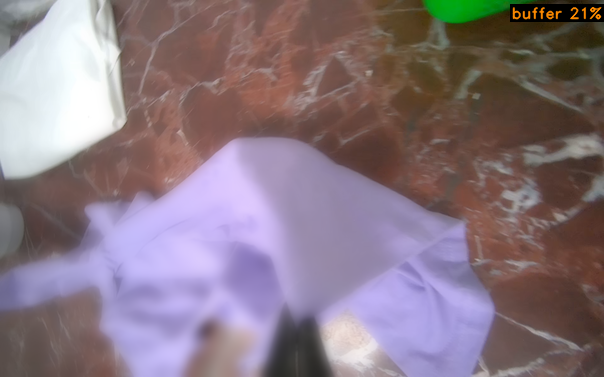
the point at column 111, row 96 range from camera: 0.338 m
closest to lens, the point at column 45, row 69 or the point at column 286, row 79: the point at column 286, row 79
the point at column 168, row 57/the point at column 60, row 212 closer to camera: the point at column 168, row 57
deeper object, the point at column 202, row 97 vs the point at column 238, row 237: the point at column 202, row 97
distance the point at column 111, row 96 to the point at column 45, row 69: 0.166 m
